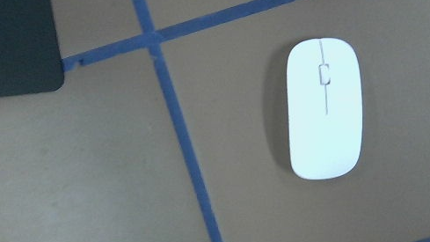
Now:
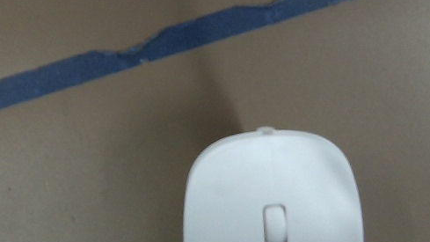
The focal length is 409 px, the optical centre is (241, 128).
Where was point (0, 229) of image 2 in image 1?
[220, 83]
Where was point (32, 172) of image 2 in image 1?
[240, 53]
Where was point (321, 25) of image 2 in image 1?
out of view
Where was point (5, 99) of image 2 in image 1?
[232, 16]
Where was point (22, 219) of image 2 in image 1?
[231, 78]
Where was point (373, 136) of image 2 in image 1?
[408, 41]
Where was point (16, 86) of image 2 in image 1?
[238, 10]
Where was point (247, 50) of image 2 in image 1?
out of view
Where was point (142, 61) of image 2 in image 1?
out of view
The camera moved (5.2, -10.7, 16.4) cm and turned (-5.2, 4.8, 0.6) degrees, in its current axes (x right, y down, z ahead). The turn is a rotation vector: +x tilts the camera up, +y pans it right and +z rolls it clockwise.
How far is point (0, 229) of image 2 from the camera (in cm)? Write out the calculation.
Match in image 1: (220, 83)
Lens distortion: small
Corrected for the turn = (220, 83) rotated by (5.2, -4.8, -0.6) degrees = (184, 45)
Shift in x = 184 − 0 = 184 px
Pixels from centre = 184 − 241 = -57 px
Depth = (focal length × move right − pixels from centre × move ahead) / shift = (409 × 5.2 − (-57) × 16.4) / 184 = (2126.8 − (-934.8)) / 184 = 3061.6 / 184 = 16.6 cm
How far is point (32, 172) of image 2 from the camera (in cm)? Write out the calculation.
Match in image 1: (240, 53)
Lens distortion: small
Corrected for the turn = (240, 53) rotated by (5.2, -4.8, -0.6) degrees = (204, 14)
Shift in x = 204 − 32 = 172 px
Pixels from centre = 204 − 241 = -37 px
Depth = (focal length × move right − pixels from centre × move ahead) / shift = (409 × 5.2 − (-37) × 16.4) / 172 = (2126.8 − (-606.8)) / 172 = 2733.6 / 172 = 15.9 cm
